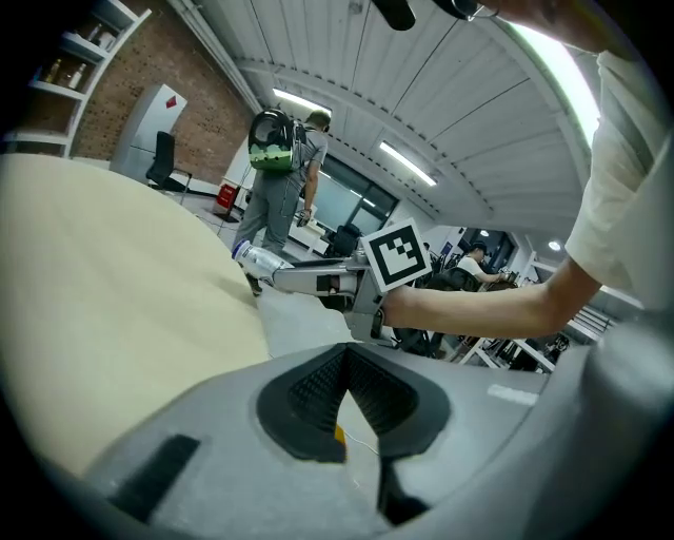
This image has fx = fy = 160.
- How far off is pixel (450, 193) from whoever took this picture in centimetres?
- 298 cm
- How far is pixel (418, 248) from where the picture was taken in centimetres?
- 16 cm
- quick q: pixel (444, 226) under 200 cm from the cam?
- no
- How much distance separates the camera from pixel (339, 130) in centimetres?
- 305 cm
